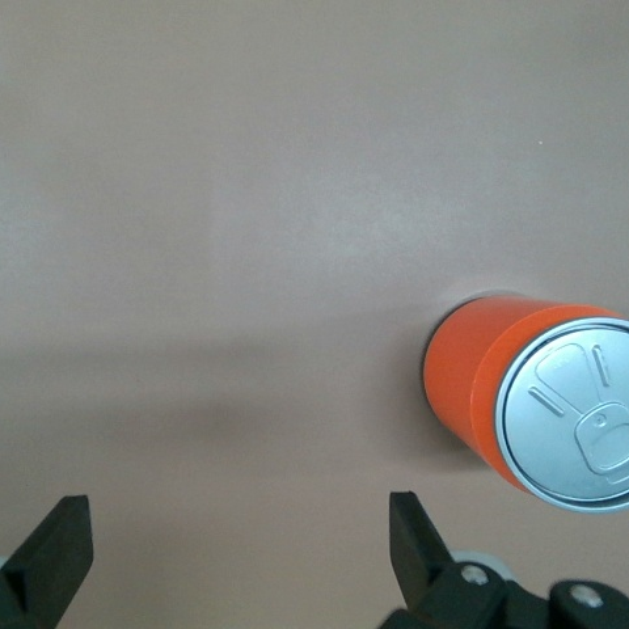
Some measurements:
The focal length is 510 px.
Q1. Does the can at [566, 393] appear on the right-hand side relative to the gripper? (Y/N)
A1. Y

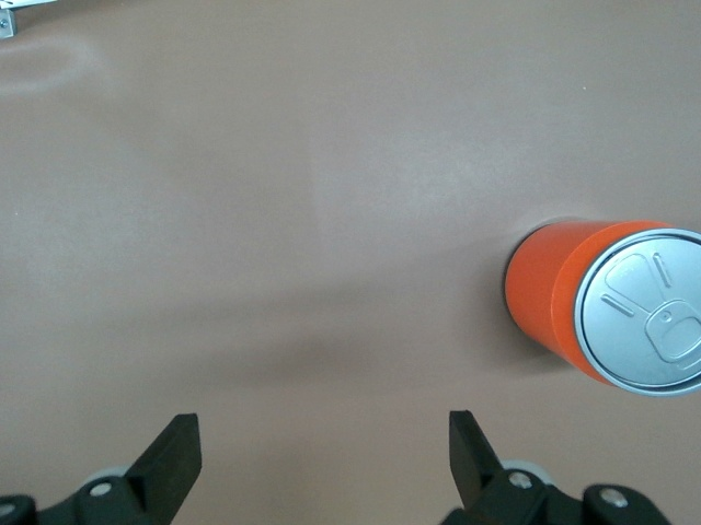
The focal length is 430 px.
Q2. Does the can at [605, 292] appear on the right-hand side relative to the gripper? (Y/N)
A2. Y

